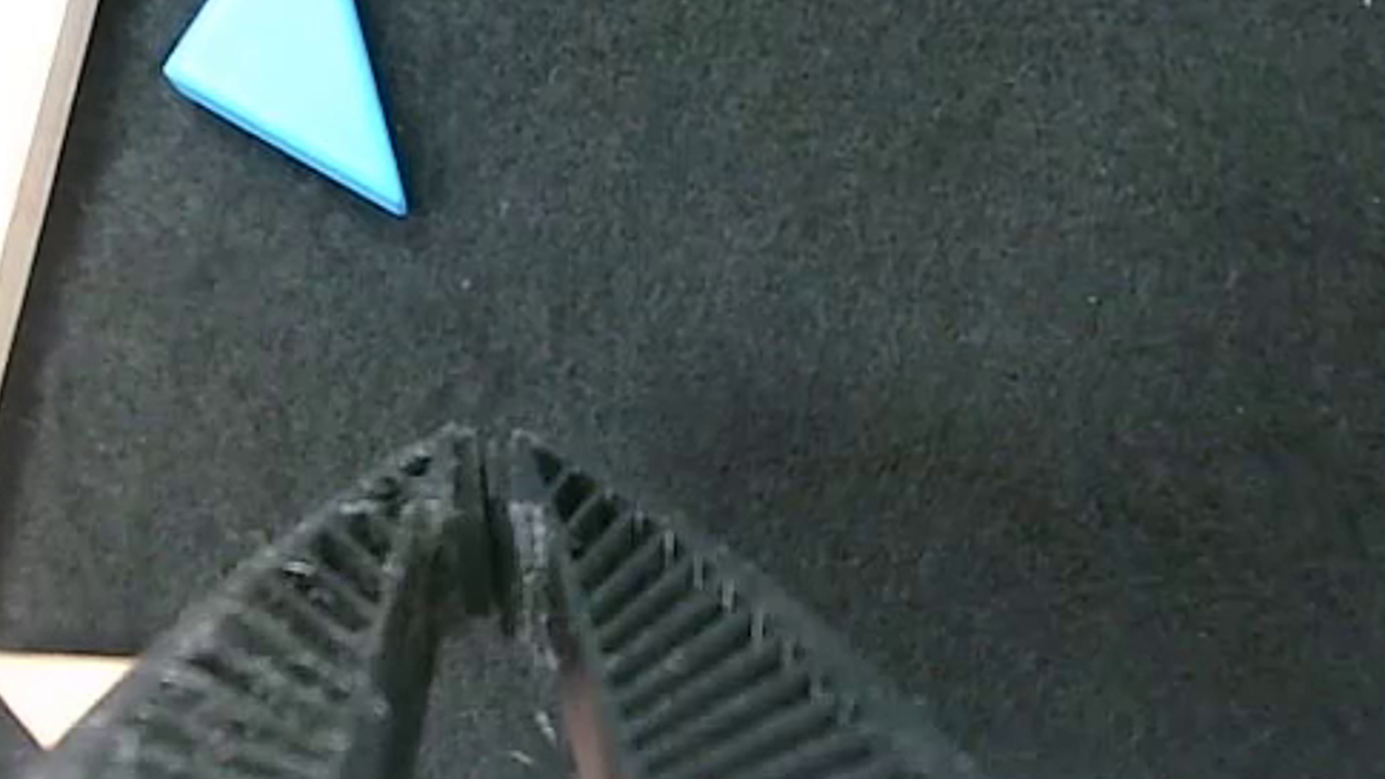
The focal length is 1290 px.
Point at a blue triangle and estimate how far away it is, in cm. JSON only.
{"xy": [295, 47], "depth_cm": 16.0}
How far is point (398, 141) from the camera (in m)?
0.17
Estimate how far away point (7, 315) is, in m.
0.16
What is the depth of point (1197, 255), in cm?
17.0
